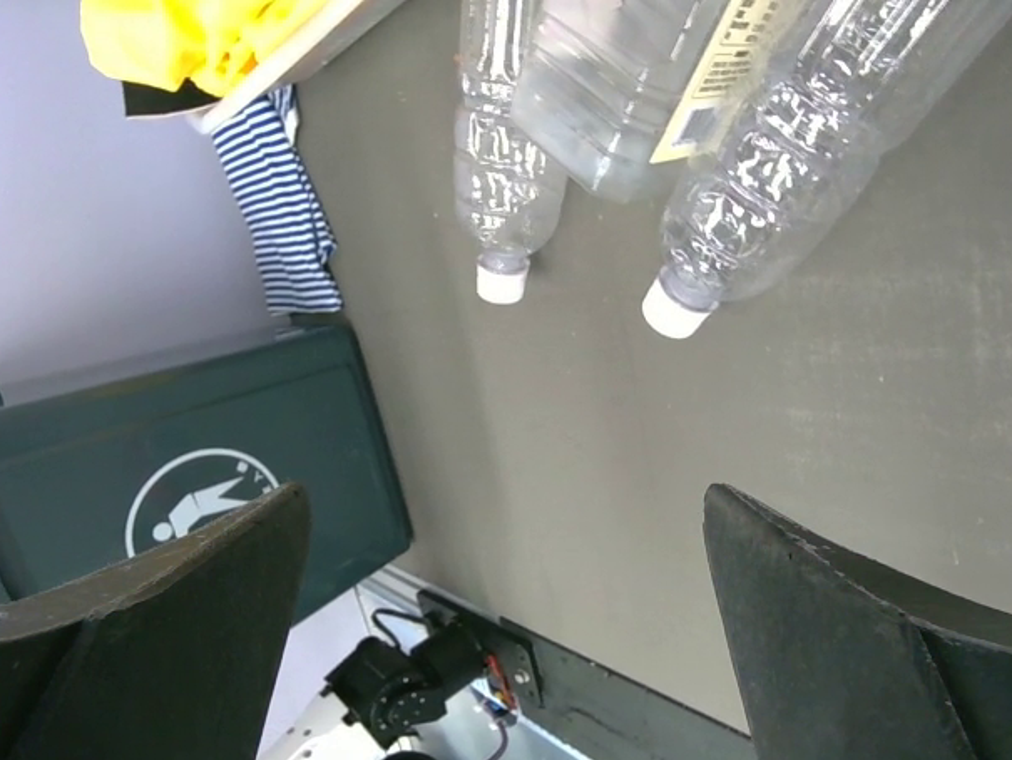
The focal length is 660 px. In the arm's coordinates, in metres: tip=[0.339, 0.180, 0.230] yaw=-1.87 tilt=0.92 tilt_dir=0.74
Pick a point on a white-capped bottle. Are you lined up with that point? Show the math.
White-capped bottle: pixel (860, 67)
Going straight down, the gripper lands at: (886, 309)
Offset right in the image ~ -0.010 m
Offset up in the image ~ 0.092 m
Image right, in the arm's axes = (cos(yaw), sin(yaw)) = (cos(-1.87), sin(-1.87)) = (-0.295, -0.956)
Image up, in the arm's axes = (-sin(yaw), cos(yaw)) = (0.956, -0.295)
Move = offset right * image right + offset up * image up = -0.010 * (-0.295, -0.956) + 0.092 * (0.956, -0.295) = (0.091, -0.018) m
Target = tip + move = (0.339, 0.180) + (0.091, -0.018) = (0.430, 0.162) m
Distance to move = sqrt(0.091**2 + (-0.018)**2) = 0.093 m
Lined up (within 0.02 m)? 0.093 >= 0.02, so no
